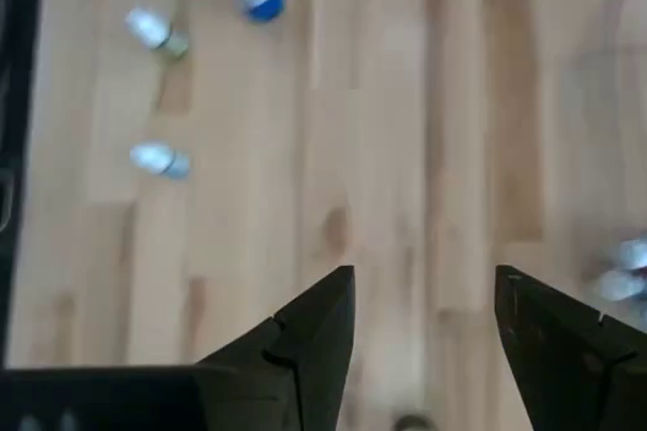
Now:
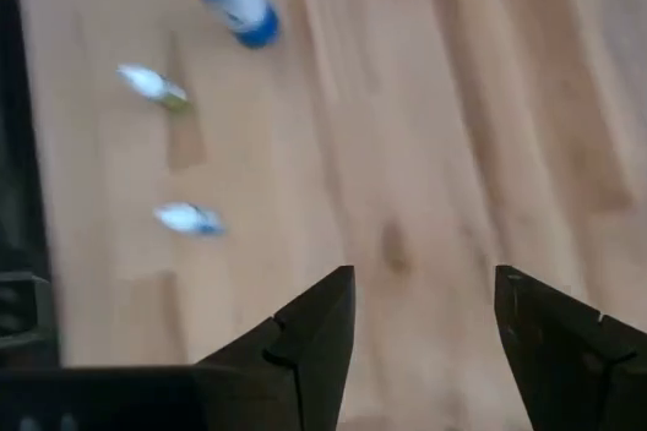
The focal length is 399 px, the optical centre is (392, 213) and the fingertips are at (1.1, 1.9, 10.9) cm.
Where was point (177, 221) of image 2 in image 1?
[149, 160]
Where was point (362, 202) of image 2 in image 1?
[319, 182]
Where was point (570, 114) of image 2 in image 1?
[512, 150]
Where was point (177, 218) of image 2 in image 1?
[149, 157]
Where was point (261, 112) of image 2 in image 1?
[250, 81]
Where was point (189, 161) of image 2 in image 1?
[174, 108]
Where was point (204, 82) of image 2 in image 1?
[204, 41]
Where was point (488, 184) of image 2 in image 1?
[429, 193]
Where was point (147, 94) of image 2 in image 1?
[148, 41]
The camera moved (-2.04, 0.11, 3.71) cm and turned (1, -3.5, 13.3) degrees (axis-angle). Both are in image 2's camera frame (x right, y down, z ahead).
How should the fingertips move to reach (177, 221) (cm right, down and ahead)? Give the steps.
Match in image 1: (149, 160)
Lens distortion: small
Without the rotation = (149, 160) rotated by (-1, 3.5, -13.3) degrees = (177, 221)
Parallax in x = 177 - 177 = 0 px, too small to triangulate
Estimated depth ≈ 24.3 cm
Right of the camera = (x - centre x) × depth / focal length = (177 - 392) × 24.3 / 399 = -13.1 cm
Down from the camera = (y - centre y) × depth / focal length = (221 - 213) × 24.3 / 399 = 0.5 cm
From the fingertips = (right, down, depth) - fingertips = (-13.1, 0.5, 24.3) - (1.1, 1.9, 10.9) = (-14.2, -1.4, 13.4) cm
Is that point where the fingertips would close? no
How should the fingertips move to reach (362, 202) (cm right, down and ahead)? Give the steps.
Match in image 1: (319, 182)
Lens distortion: small
Without the rotation = (319, 182) rotated by (-1, 3.5, -13.3) degrees = (339, 204)
Parallax in x = 339 - 362 = -23 px
Pixels from centre = 339 - 392 = -53 px
Depth = (focal length × move right - pixels from centre × move ahead) / parallax = (399 × (-2.04) - (-53) × 3.71) / (-23) = (-813.96 - (-196.63)) / (-23) = -617.33 / (-23) = 26.8 cm
Right of the camera = (x - centre x) × depth / focal length = (362 - 392) × 26.8 / 399 = -2.0 cm
Down from the camera = (y - centre y) × depth / focal length = (202 - 213) × 26.8 / 399 = -0.7 cm
From the fingertips = (right, down, depth) - fingertips = (-2.0, -0.7, 26.8) - (1.1, 1.9, 10.9) = (-3.1, -2.6, 15.9) cm
Is that point where the fingertips would close? no
